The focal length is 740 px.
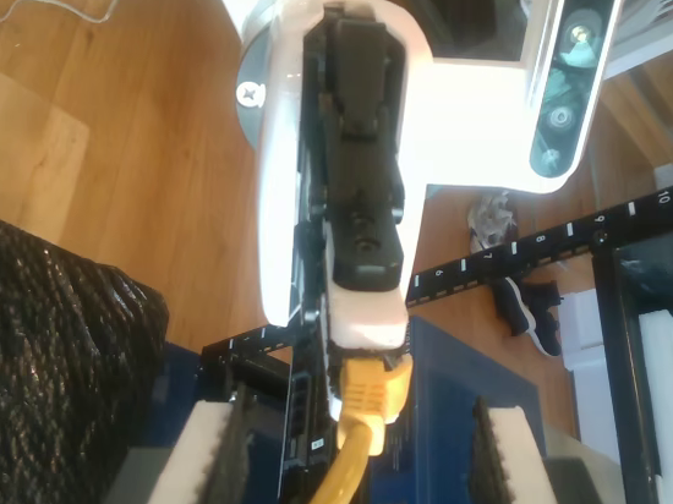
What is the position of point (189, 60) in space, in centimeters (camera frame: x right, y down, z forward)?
(-42.2, -54.9, 216.8)

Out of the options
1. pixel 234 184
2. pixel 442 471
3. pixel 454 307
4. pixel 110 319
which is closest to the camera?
pixel 442 471

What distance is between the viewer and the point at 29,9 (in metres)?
1.792

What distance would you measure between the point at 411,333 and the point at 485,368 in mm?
109

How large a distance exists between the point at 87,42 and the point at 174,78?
0.265m

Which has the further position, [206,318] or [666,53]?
[666,53]

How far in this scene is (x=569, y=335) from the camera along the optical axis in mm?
3377

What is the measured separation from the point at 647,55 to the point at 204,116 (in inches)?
85.46

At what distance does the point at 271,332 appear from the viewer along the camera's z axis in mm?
719

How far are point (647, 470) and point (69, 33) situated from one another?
1785 millimetres

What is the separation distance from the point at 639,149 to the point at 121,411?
11.969ft

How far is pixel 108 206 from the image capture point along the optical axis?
1.789m

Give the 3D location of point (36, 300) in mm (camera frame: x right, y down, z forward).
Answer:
(-228, 37, 579)

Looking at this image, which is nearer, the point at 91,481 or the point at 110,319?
the point at 91,481

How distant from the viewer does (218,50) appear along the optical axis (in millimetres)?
2282

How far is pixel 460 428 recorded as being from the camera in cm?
59.2

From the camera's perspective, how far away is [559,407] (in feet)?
10.970

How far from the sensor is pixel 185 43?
7.143 ft

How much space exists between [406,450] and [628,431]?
6.43 inches

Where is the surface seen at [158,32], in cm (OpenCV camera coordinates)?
(-49.4, -61.1, 210.9)

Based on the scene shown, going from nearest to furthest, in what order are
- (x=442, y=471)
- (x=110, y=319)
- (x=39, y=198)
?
(x=442, y=471)
(x=110, y=319)
(x=39, y=198)

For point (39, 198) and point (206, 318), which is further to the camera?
point (206, 318)

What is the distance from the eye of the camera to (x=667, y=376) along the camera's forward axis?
486mm
